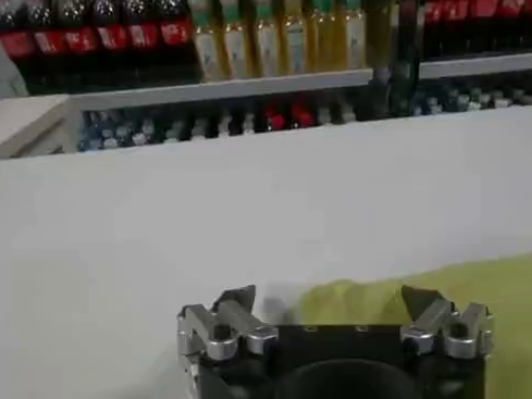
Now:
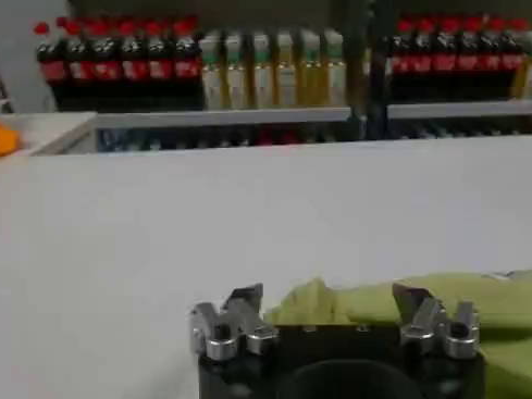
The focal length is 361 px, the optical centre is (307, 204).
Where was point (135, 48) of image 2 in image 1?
[111, 10]
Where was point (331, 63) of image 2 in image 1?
[348, 15]
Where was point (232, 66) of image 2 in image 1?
[229, 27]
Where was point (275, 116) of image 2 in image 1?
[284, 85]
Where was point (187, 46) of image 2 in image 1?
[173, 4]
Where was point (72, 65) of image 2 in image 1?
[37, 36]
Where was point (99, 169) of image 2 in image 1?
[63, 178]
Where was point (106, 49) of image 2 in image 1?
[75, 13]
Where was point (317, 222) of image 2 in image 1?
[384, 259]
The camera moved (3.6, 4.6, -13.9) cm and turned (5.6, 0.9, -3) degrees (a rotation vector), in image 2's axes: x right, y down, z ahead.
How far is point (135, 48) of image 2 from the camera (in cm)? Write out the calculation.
Same point in image 1: (111, 10)
Lens distortion: small
Corrected for the turn = (111, 10) rotated by (-5.6, -0.9, 3) degrees = (122, 42)
Parallax in x = 122 − 135 = -13 px
Pixels from centre = 122 − 307 = -185 px
Depth = (focal length × move right − pixels from centre × move ahead) / parallax = (361 × 3.6 − (-185) × (-13.9)) / (-13) = (1299.6 − 2571.5) / (-13) = -1271.9 / (-13) = 97.8 cm
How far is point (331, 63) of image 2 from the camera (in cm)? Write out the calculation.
Same point in image 1: (348, 15)
Lens distortion: small
Corrected for the turn = (348, 15) rotated by (-5.6, -0.9, 3) degrees = (349, 60)
Parallax in x = 349 − 331 = 18 px
Pixels from centre = 349 − 307 = 42 px
Depth = (focal length × move right − pixels from centre × move ahead) / parallax = (361 × 3.6 − 42 × (-13.9)) / 18 = (1299.6 − (-583.8)) / 18 = 1883.4 / 18 = 104.6 cm
